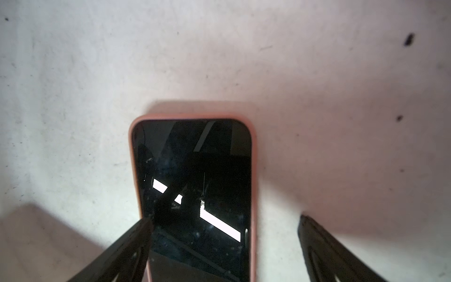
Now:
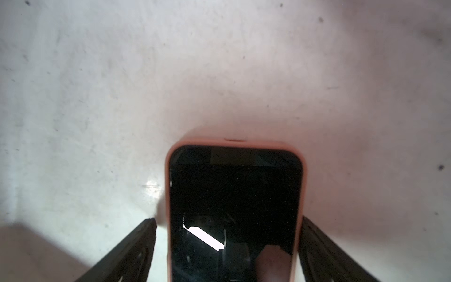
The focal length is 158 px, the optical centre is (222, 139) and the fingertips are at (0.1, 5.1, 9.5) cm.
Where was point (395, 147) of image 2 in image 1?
[343, 102]
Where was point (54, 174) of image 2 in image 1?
[49, 160]
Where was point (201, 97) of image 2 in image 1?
[148, 77]
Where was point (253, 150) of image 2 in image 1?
[201, 121]
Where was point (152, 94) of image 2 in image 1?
[109, 80]
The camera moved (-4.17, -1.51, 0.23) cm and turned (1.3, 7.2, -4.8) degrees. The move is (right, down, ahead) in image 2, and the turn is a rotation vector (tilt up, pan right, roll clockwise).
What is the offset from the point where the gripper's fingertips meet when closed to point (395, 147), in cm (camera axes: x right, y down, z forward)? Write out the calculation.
Match in image 1: (343, 102)
Lens distortion: small
Without the rotation = (343, 102) rotated by (-1.3, -7.2, 4.8) degrees = (316, 117)
Parallax in x = 316 - 395 = -79 px
Pixels from centre = 316 - 222 = 94 px
Depth = (focal length × move right - pixels from centre × move ahead) / parallax = (158 × (-4.17) - 94 × 0.23) / (-79) = (-658.86 - 21.62) / (-79) = -680.48 / (-79) = 8.6 cm
Right of the camera = (x - centre x) × depth / focal length = (395 - 222) × 8.6 / 158 = 9.4 cm
Down from the camera = (y - centre y) × depth / focal length = (147 - 139) × 8.6 / 158 = 0.4 cm
Offset = (right, down, depth) - fingertips = (9.4, 0.4, 8.6) - (0.1, 5.1, 9.5) = (9.3, -4.7, -0.9) cm
Between the fingers? no
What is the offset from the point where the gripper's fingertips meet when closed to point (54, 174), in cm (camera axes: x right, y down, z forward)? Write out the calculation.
Match in image 1: (49, 160)
Lens distortion: small
Without the rotation = (49, 160) rotated by (-1.3, -7.2, 4.8) degrees = (-4, 150)
Parallax in x = -4 - 54 = -58 px
Pixels from centre = -4 - 222 = -226 px
Depth = (focal length × move right - pixels from centre × move ahead) / parallax = (158 × (-4.17) - (-226) × 0.23) / (-58) = (-658.86 - (-51.98)) / (-58) = -606.88 / (-58) = 10.5 cm
Right of the camera = (x - centre x) × depth / focal length = (54 - 222) × 10.5 / 158 = -11.2 cm
Down from the camera = (y - centre y) × depth / focal length = (174 - 139) × 10.5 / 158 = 2.3 cm
Offset = (right, down, depth) - fingertips = (-11.2, 2.3, 10.5) - (0.1, 5.1, 9.5) = (-11.3, -2.8, 1.0) cm
Between the fingers? no
